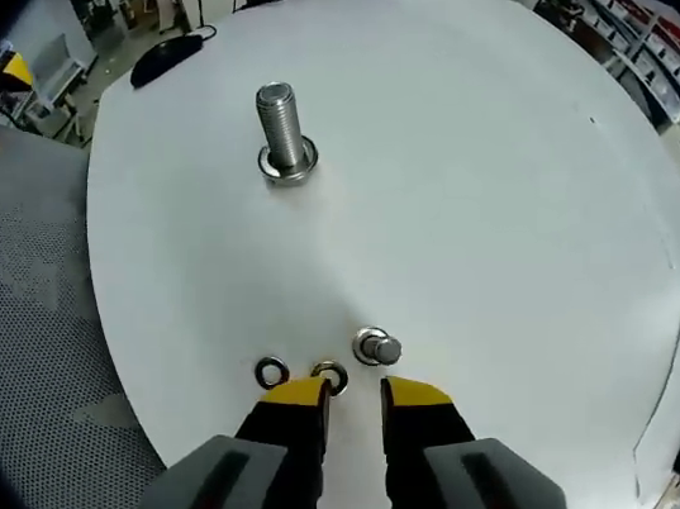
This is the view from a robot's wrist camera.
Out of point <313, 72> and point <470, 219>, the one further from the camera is point <313, 72>.
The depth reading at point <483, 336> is 0.140 metres.
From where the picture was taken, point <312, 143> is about 0.161 metres away.
